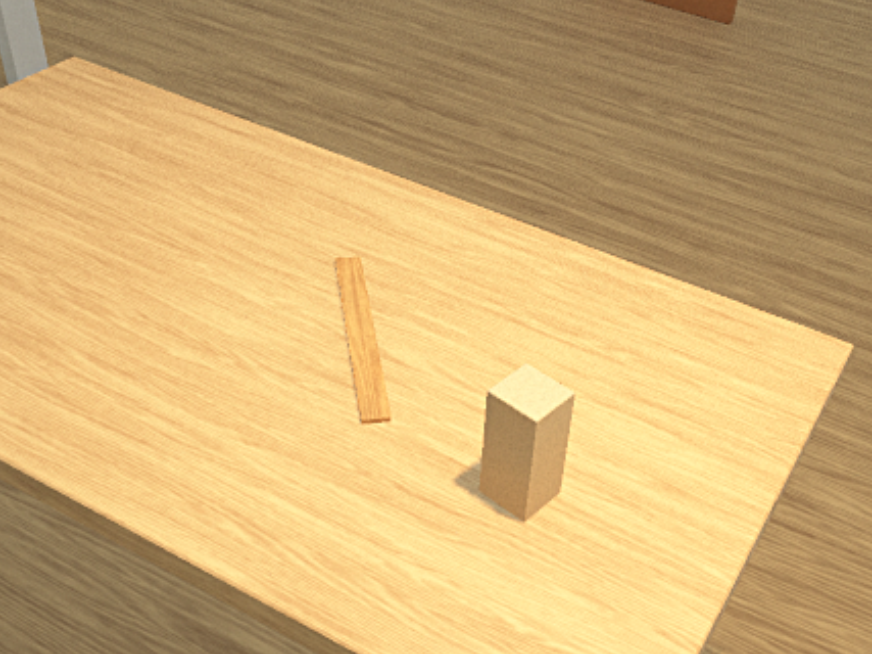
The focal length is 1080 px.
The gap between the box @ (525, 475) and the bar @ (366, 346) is 0.104 meters.
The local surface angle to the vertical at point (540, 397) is 90 deg.
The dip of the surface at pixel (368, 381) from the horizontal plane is 1 deg.
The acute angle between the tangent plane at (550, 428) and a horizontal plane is 89 deg.
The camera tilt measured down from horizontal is 38 deg.
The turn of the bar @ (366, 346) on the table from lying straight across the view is 81 deg.
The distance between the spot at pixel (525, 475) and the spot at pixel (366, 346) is 0.239 meters.
